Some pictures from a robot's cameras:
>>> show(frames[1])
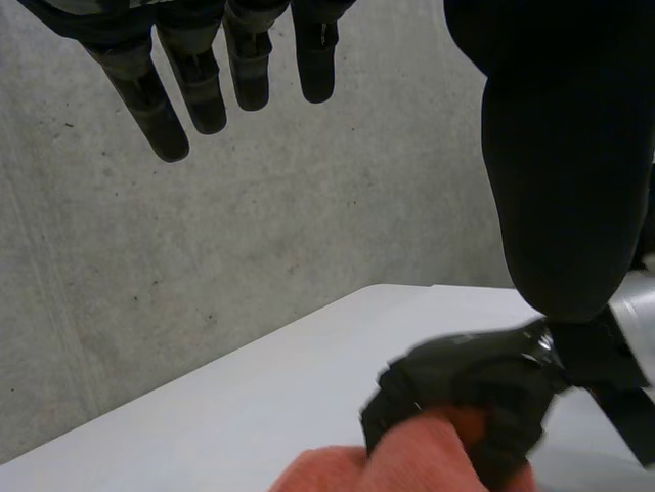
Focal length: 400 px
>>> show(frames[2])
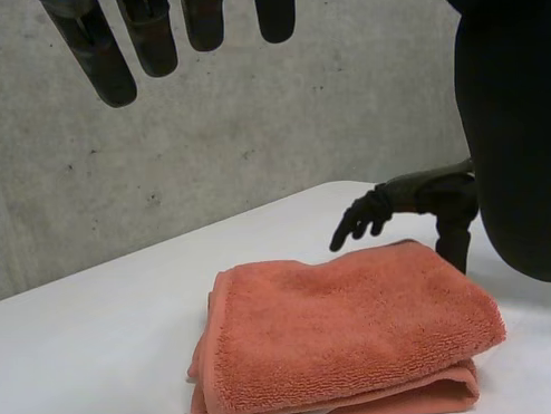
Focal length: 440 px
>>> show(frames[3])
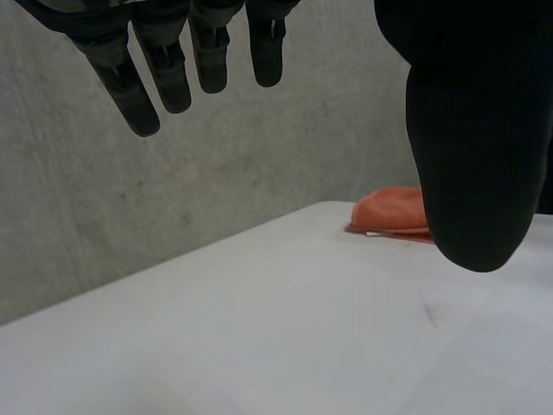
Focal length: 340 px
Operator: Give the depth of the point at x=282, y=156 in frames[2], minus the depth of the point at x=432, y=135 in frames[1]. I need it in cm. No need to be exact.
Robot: -33 cm.
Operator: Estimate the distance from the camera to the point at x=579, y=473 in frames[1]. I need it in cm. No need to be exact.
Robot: Roughly 32 cm.
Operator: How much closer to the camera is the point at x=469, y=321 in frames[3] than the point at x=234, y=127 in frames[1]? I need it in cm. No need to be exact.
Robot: 41 cm.
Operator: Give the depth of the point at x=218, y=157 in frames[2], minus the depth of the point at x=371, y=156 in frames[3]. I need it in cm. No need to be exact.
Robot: -37 cm.
